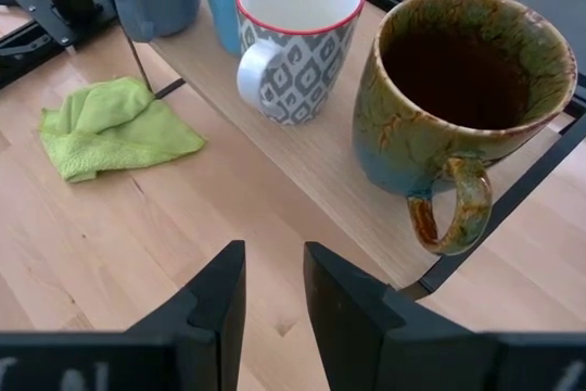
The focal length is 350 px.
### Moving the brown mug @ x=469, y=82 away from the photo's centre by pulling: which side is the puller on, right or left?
Right.

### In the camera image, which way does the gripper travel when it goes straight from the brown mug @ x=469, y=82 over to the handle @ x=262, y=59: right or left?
Left.

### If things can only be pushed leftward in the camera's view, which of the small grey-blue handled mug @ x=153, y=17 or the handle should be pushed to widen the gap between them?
The small grey-blue handled mug.

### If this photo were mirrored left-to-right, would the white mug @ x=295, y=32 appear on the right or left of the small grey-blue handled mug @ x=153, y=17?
Left.

